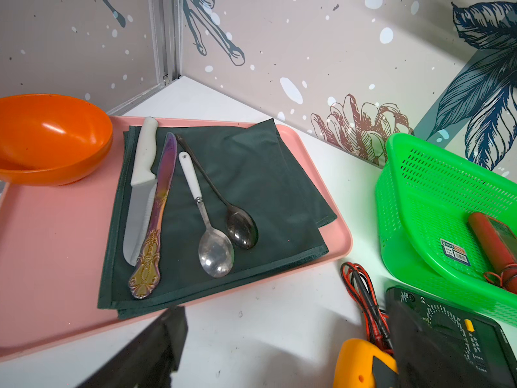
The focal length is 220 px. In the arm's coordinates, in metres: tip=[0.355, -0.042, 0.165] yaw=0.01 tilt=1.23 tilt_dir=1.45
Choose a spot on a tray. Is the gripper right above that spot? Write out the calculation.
Tray: at (49, 268)
Spot straight below the gripper: (233, 360)
Gap right in the picture ≈ -0.176 m
Gap up in the picture ≈ 0.058 m
Picture right, in the arm's axes = (cos(yaw), sin(yaw)) = (cos(0.01), sin(0.01)) = (1.000, 0.010)
Picture up, in the arm's axes = (-sin(yaw), cos(yaw)) = (-0.010, 1.000)
Move = gap right * picture right + gap up * picture up = -0.176 * (1.000, 0.010) + 0.058 * (-0.010, 1.000) = (-0.177, 0.056) m
Goal = tip + move = (0.355, -0.042) + (-0.177, 0.056) = (0.178, 0.014) m
Distance to move = sqrt((-0.177)^2 + 0.056^2) = 0.186 m
Lined up (within 0.02 m)? 0.186 >= 0.02, so no
